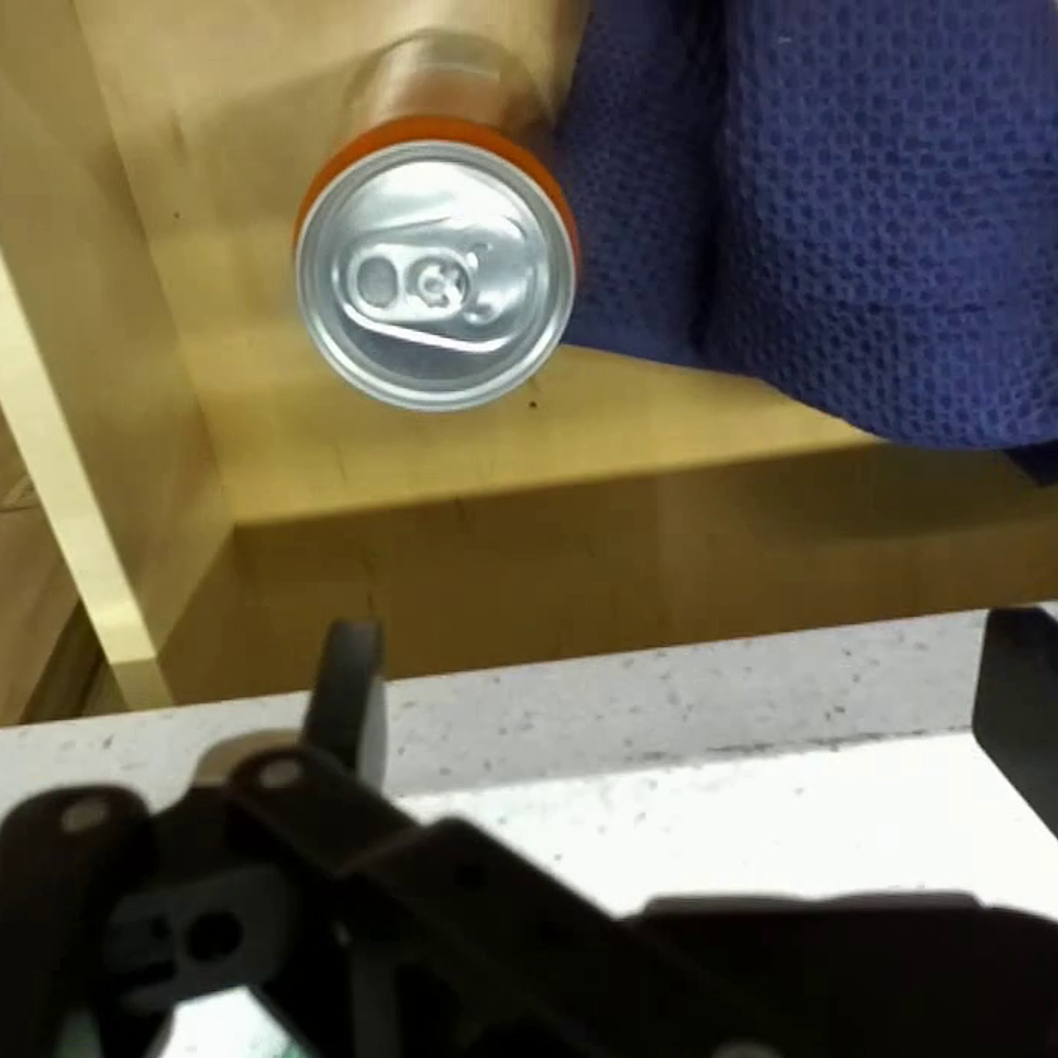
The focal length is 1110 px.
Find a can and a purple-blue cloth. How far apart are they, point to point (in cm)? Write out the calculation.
Can: at (434, 225), depth ≈ 21.9 cm
Purple-blue cloth: at (958, 214), depth ≈ 25.4 cm
Gap in the image plane ≈ 11.9 cm
Depth gap = 25.4 - 21.9 = 3.5 cm
Straight-line distance = √(gap in the image plane² + depth gap²) = √(11.9² + 3.5²) = 12.4 cm
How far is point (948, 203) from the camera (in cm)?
25.3
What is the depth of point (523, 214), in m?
0.218
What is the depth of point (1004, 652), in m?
0.153
